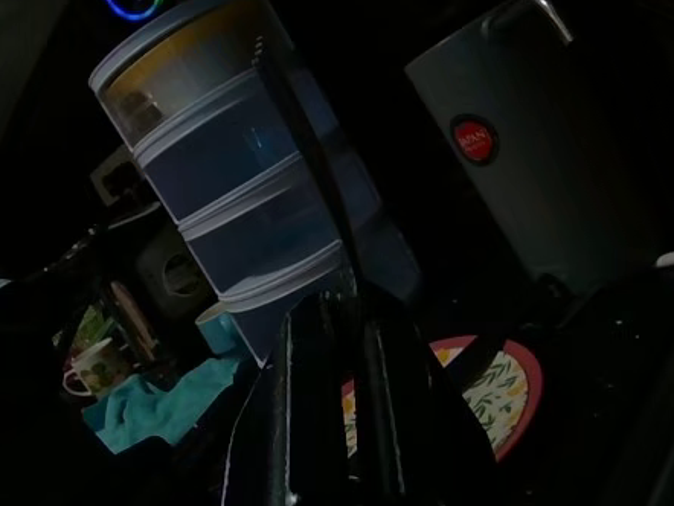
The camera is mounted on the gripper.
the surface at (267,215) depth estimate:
640 mm
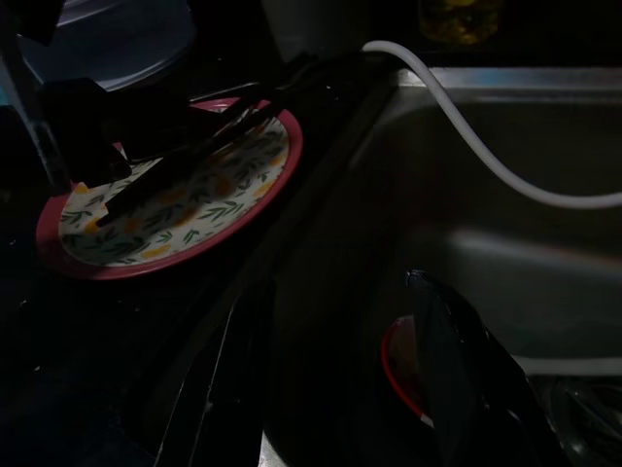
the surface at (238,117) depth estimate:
349 mm
